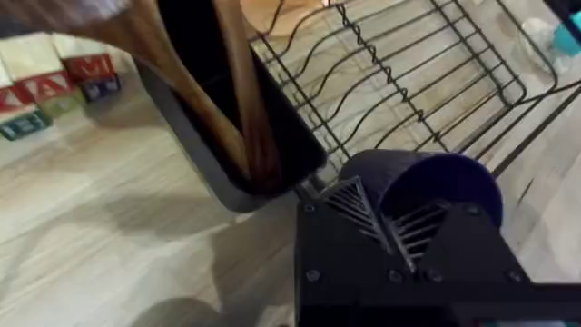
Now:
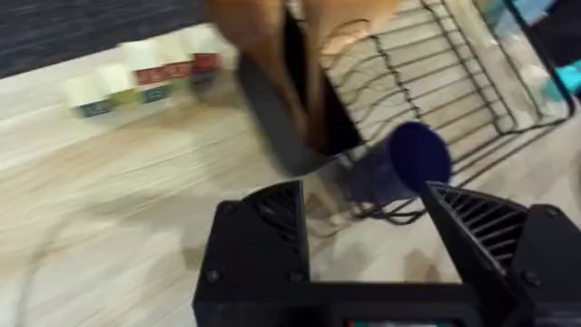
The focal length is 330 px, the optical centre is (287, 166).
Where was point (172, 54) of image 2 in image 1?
[29, 63]
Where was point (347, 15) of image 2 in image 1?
out of view
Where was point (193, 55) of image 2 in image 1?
[62, 62]
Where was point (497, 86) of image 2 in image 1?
[496, 47]
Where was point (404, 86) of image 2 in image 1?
[384, 64]
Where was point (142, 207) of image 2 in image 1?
[20, 298]
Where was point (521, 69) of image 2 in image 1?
[523, 23]
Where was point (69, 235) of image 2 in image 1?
out of view
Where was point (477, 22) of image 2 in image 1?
out of view
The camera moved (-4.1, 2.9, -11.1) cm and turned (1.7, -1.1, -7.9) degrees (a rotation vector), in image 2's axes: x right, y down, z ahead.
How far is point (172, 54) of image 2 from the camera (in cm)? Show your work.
Match in image 1: (29, 63)
Lens distortion: small
Corrected for the turn = (29, 63) rotated by (-1.7, 1.1, 7.9) degrees = (57, 42)
Parallax in x = 57 - 172 = -115 px
Pixels from centre = 57 - 287 = -230 px
Depth = (focal length · move right - pixels from centre · move ahead) / parallax = (330 · (-4.1) - (-230) · (-11.1)) / (-115) = (-1353 - 2553) / (-115) = -3906 / (-115) = 34.0 cm
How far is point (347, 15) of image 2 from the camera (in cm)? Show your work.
Match in image 1: out of view, so can't triangulate
Estimated depth ≈ 44.2 cm
